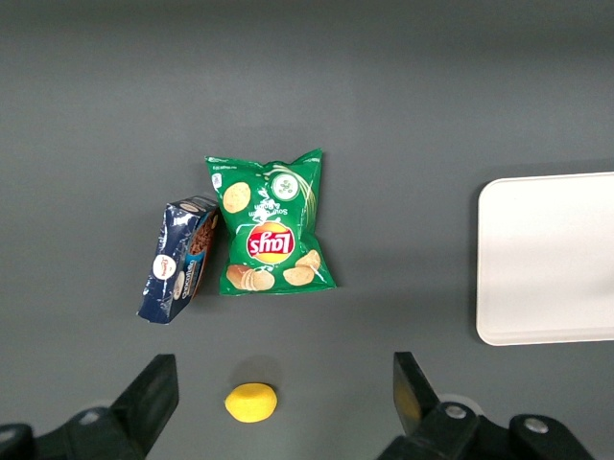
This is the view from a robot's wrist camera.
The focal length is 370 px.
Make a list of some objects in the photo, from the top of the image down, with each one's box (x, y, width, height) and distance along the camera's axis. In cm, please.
green chip bag: [205, 150, 131, 145]; 49.3 cm
white rectangular tray: [477, 172, 137, 174]; 54.7 cm
dark blue snack box: [138, 196, 81, 128]; 44.6 cm
yellow lemon: [224, 382, 53, 41]; 55.8 cm

